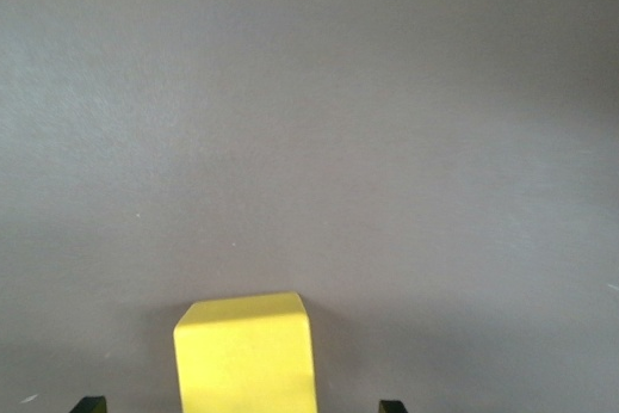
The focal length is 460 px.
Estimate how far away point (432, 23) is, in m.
0.211
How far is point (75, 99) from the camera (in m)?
0.208
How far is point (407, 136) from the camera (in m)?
0.213
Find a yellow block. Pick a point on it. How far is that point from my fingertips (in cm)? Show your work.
Where the fingertips would meet: at (246, 412), depth ≈ 16.4 cm
Yellow block: at (243, 349), depth ≈ 17.0 cm
Ahead = object depth - fingertip depth = 17.0 - 16.4 = 0.6 cm
Right of the fingertips ≈ -0.2 cm
Down from the fingertips ≈ -2.1 cm
Distance = √(ahead² + right² + down²) = √(0.6² + (-0.2)² + (-2.1)²) = 2.2 cm
